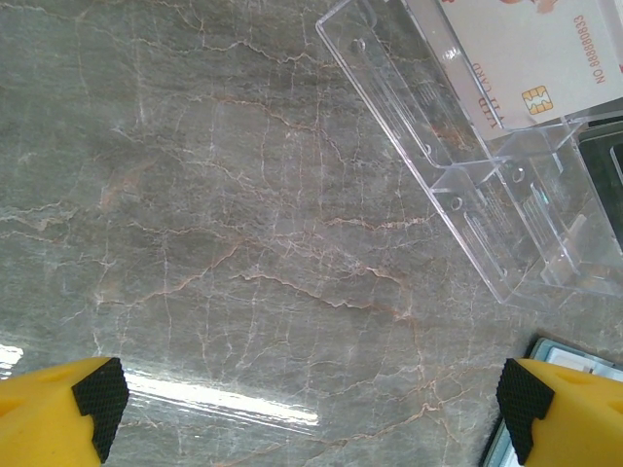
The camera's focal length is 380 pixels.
> Does the TCP fall short of the gold VIP card at (x=546, y=63) after 200 mm along its heading? Return JSON.
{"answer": false}
> wrist camera: gripper needs up or down to point at the gold VIP card at (x=546, y=63)? Return JSON.
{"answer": "up"}
> hmm, the gold VIP card at (x=546, y=63)... left of my hand or right? Return JSON.
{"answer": "right"}
